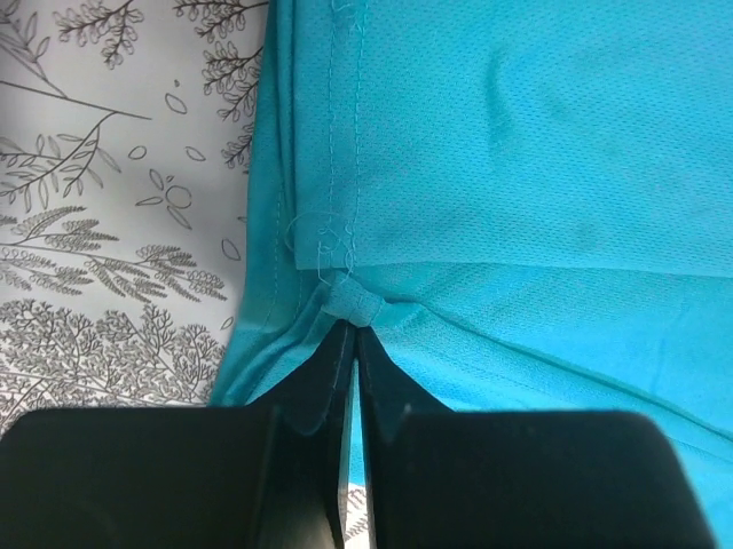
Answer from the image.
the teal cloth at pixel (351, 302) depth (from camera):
5.7 inches
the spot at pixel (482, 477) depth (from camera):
1.2 inches
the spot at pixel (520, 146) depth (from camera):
5.0 inches
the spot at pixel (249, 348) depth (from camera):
6.6 inches
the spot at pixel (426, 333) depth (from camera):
6.1 inches
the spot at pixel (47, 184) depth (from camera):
5.7 inches
